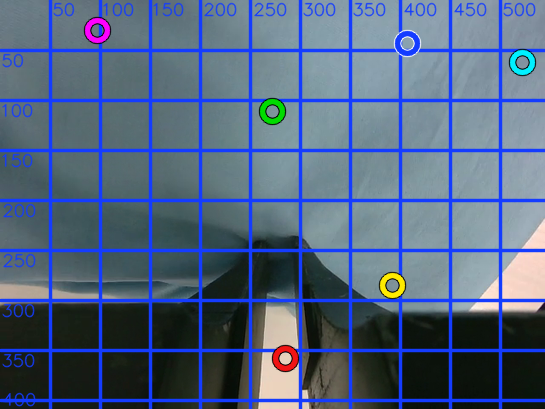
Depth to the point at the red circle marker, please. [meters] It's 0.188 meters away.
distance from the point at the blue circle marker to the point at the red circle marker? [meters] ~0.166 meters
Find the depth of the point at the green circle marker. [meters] The point at the green circle marker sits about 0.119 meters away.
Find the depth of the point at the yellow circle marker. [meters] Roughly 0.175 meters.
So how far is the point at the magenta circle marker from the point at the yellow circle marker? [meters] 0.167 meters
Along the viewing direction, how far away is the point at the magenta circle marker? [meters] I'd say 0.100 meters.
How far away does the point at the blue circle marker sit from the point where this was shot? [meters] Roughly 0.116 meters.
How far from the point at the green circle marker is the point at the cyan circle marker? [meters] It's about 0.101 meters.
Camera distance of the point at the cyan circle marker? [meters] Estimated at 0.128 meters.
